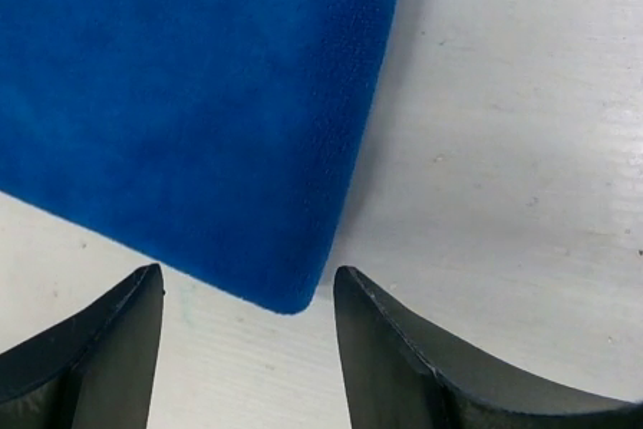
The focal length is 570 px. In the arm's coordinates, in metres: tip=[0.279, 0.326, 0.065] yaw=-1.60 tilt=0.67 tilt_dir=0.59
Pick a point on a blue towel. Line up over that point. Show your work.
Blue towel: at (99, 46)
Spot straight below the gripper: (302, 226)
Gap right in the image ≈ -0.073 m
Gap up in the image ≈ 0.056 m
Image right, in the arm's axes = (cos(yaw), sin(yaw)) = (cos(-1.60), sin(-1.60)) = (-0.029, -1.000)
Image up, in the arm's axes = (-sin(yaw), cos(yaw)) = (1.000, -0.029)
Move = gap right × image right + gap up × image up = -0.073 × (-0.029, -1.000) + 0.056 × (1.000, -0.029) = (0.058, 0.071) m
Goal = tip + move = (0.279, 0.326) + (0.058, 0.071) = (0.337, 0.397) m
Distance to move = √(0.058² + 0.071²) = 0.092 m
Lined up before moving (within 0.02 m)? 0.092 ≥ 0.02, so no
